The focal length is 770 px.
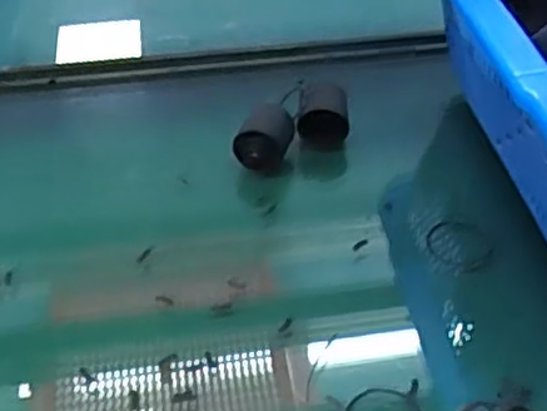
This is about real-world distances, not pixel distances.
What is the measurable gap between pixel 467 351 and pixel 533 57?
238 mm

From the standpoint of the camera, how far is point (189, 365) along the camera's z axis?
744 millimetres

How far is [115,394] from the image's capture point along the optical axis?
729mm

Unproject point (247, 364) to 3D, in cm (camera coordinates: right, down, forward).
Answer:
(-2.5, 15.3, 75.0)

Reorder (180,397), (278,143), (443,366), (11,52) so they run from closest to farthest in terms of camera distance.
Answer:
(278,143)
(443,366)
(180,397)
(11,52)

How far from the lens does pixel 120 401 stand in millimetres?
730

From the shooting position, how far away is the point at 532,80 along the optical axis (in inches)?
12.24

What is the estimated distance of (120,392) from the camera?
0.731 metres

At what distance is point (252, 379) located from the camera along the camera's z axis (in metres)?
0.746

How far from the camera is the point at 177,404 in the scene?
0.736 m

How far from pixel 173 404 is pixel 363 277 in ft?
0.727

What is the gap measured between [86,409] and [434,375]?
0.363m

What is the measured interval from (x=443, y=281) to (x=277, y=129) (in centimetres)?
16.2

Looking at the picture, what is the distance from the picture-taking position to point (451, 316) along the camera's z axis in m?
0.514

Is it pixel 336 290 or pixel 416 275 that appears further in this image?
pixel 336 290

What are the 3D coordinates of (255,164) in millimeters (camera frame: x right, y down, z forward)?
(-10, -24, 454)

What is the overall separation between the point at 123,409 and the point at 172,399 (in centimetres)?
4.6

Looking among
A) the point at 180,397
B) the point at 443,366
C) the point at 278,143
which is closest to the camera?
the point at 278,143

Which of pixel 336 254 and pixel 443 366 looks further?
pixel 336 254

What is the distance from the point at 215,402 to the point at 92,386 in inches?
4.59

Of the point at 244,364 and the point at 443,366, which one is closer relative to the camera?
the point at 443,366

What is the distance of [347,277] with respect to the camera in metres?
0.782

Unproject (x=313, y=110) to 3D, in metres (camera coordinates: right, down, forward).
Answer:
(0.024, -0.057, 0.466)
